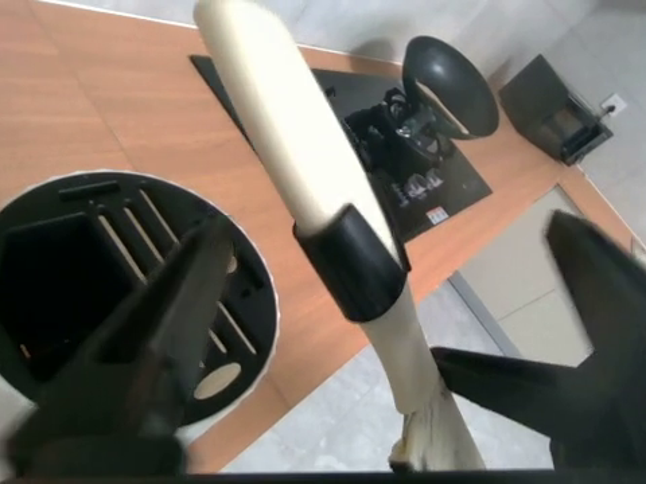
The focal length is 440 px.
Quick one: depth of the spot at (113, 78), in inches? I'd say 22.4in.
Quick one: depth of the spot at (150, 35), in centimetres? 67.1cm.
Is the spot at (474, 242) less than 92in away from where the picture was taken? yes
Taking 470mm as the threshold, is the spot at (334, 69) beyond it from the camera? yes
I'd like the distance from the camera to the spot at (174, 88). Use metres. That's 0.632m.
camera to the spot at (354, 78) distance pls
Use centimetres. 104.0cm.
